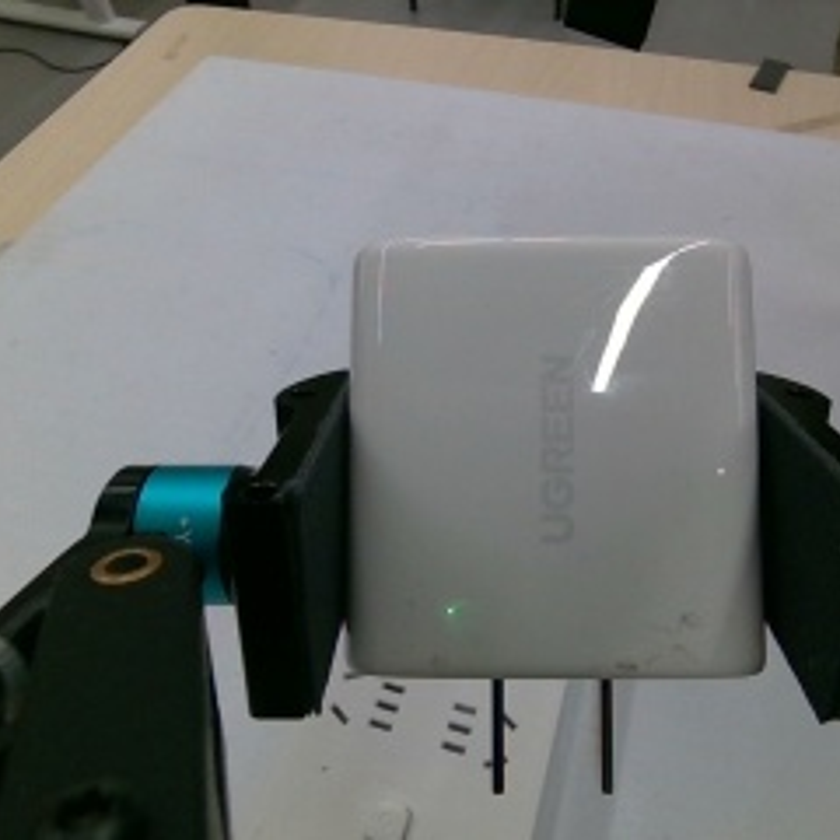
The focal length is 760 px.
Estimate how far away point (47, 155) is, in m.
0.530
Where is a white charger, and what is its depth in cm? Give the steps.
Pixel: (554, 439)
Edges: (556, 239), (556, 677)
Size in the image = 677 - 239 = 438 px
Actual size ≈ 4.9 cm
Depth = focal length × actual size / size in the image = 760 × 4.9 / 438 = 8.5 cm
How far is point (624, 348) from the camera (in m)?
0.083
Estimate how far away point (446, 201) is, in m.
0.460
